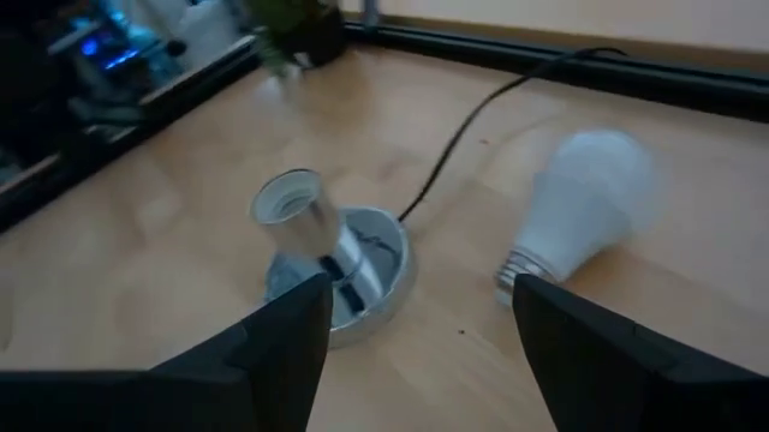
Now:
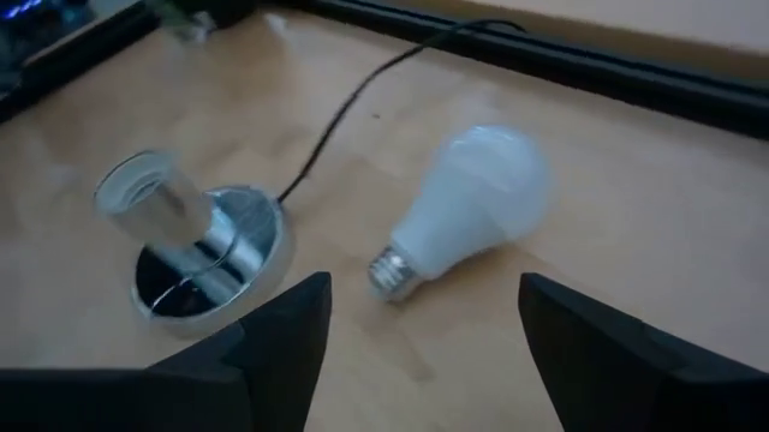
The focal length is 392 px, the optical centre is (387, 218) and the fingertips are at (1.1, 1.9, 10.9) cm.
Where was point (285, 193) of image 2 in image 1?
[405, 213]
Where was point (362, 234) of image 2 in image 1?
[481, 250]
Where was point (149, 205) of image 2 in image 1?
[299, 217]
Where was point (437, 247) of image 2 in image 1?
[566, 247]
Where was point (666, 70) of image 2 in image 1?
out of view
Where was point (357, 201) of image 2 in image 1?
[475, 219]
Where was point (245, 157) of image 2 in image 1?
[354, 182]
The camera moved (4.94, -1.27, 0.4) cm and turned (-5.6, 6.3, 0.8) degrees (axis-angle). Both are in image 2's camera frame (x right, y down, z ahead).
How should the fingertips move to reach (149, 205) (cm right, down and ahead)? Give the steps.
Match in image 1: (299, 217)
Lens distortion: small
With the camera's turn undone = (299, 217) rotated by (5.6, -6.3, -0.8) degrees = (252, 179)
Shift in x = 252 - 149 = 103 px
Pixels from centre = 252 - 387 = -135 px
Depth = (focal length · move right - pixels from centre · move ahead) / shift = (392 · 4.94 - (-135) · 0.4) / 103 = (1936.48 - (-54)) / 103 = 1990.48 / 103 = 19.3 cm
Right of the camera = (x - centre x) · depth / focal length = (149 - 387) · 19.3 / 392 = -11.7 cm
Down from the camera = (y - centre y) · depth / focal length = (205 - 218) · 19.3 / 392 = -0.6 cm
From the fingertips = (right, down, depth) - fingertips = (-11.7, -0.6, 19.3) - (1.1, 1.9, 10.9) = (-12.8, -2.5, 8.4) cm
If I closed now, would that point be between the fingertips? no
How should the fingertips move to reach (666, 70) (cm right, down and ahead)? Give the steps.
Match in image 1: out of view, so can't triangulate
Depth by eye ≈ 24.9 cm
Right of the camera ≈ 17.9 cm
Down from the camera ≈ -9.5 cm
From the fingertips = (right, down, depth) - fingertips = (17.9, -9.5, 24.9) - (1.1, 1.9, 10.9) = (16.8, -11.4, 14.0) cm
If I closed now, would that point be between the fingertips? no
